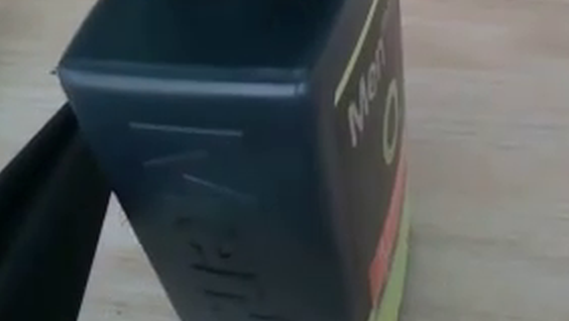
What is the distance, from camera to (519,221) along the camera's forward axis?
0.170 m

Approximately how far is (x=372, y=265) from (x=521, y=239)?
0.073 metres

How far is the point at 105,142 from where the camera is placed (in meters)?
0.083

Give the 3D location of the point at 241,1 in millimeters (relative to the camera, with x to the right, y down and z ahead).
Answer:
(-5, -19, 79)

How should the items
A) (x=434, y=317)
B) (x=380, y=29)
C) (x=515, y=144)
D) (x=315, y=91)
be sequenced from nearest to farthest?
(x=315, y=91), (x=380, y=29), (x=434, y=317), (x=515, y=144)

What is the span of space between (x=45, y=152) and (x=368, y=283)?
2.09 inches

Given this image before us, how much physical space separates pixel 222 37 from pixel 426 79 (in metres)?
0.148

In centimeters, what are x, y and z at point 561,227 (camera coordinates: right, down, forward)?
(7.1, 1.7, 16.6)

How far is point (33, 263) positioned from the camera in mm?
85

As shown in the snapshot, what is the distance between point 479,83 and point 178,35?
0.495 feet

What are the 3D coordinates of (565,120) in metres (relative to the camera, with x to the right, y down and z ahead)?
(0.083, -0.012, 0.191)

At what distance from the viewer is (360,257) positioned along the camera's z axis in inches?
3.93

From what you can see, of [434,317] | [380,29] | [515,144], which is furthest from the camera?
[515,144]

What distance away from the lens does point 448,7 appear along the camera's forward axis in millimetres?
238

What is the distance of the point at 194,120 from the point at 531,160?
0.438 ft

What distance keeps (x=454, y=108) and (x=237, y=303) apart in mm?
118

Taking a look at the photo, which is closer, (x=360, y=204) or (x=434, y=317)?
(x=360, y=204)

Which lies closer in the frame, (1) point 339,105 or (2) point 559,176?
(1) point 339,105

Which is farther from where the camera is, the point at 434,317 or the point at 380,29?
the point at 434,317

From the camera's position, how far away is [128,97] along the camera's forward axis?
76 millimetres

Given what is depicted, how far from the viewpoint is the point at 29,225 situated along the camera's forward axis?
88 mm

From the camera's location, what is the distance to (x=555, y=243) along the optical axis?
0.538ft

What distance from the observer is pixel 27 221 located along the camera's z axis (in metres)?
0.089
